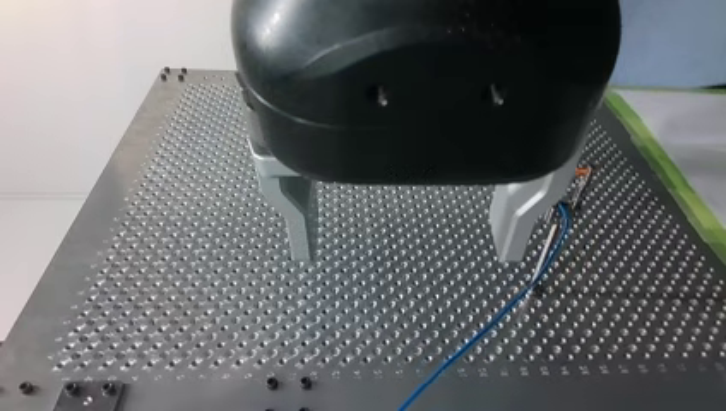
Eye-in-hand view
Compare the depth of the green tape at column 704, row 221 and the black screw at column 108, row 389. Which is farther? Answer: the green tape
